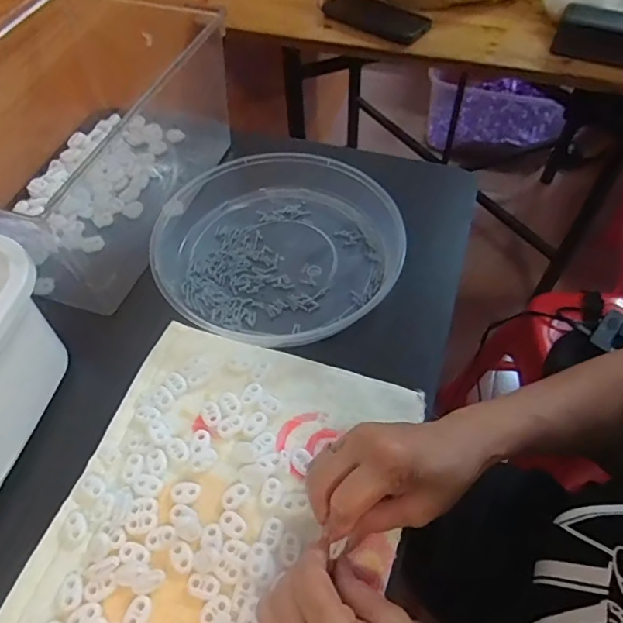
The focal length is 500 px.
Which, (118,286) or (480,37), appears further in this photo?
(480,37)

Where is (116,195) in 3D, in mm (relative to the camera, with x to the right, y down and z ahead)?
(-214, -127, 556)

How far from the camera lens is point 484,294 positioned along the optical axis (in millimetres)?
1512

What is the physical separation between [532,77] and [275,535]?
0.74m

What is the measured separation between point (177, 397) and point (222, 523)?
112mm

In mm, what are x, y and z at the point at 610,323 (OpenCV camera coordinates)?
(443, 18, 726)

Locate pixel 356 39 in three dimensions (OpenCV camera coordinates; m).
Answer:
(0.070, -0.413, 0.774)

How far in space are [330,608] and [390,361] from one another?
241 mm

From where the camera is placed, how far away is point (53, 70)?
0.60 metres

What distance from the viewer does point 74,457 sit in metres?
0.48

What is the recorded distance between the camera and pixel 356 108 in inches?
65.10

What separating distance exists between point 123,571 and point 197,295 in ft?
0.79

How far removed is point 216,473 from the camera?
0.37 meters

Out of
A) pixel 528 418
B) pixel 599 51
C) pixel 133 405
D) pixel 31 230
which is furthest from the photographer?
pixel 599 51

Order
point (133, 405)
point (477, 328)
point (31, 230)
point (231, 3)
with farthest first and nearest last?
point (477, 328)
point (231, 3)
point (31, 230)
point (133, 405)

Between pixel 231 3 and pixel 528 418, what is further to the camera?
pixel 231 3

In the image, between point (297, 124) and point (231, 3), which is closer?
point (231, 3)

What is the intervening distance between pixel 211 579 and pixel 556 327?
662mm

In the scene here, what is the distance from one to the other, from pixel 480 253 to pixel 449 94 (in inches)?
21.05

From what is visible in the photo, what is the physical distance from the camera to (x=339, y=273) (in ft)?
1.59

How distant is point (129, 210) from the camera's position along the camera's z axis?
54.5 cm

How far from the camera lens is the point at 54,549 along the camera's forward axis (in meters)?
0.35

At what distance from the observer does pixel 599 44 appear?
717 mm
